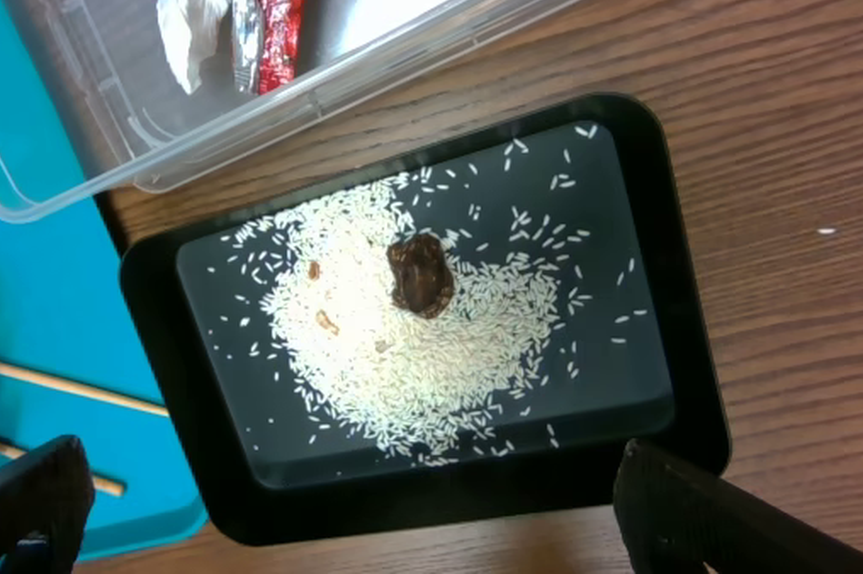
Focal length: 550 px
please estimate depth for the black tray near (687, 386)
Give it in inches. I'd estimate 10.7 in.
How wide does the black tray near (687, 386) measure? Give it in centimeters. Looks like 19.8 cm.
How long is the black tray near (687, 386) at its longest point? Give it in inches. Approximately 11.1 in.
